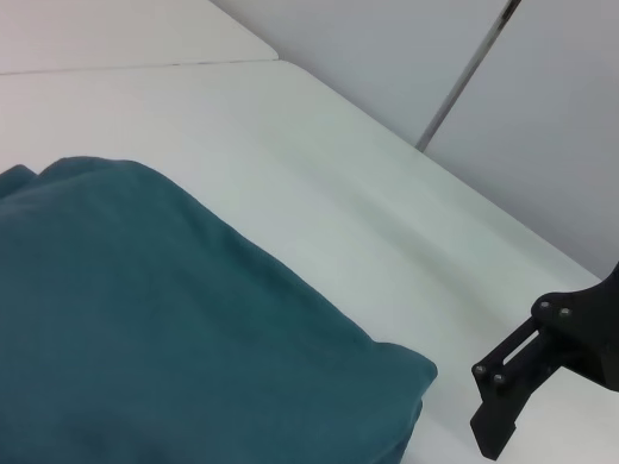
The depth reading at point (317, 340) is 406 mm.
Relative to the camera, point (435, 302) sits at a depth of 524 mm.
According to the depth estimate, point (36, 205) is 384 mm from the camera.
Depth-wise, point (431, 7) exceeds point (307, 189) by 192 mm.
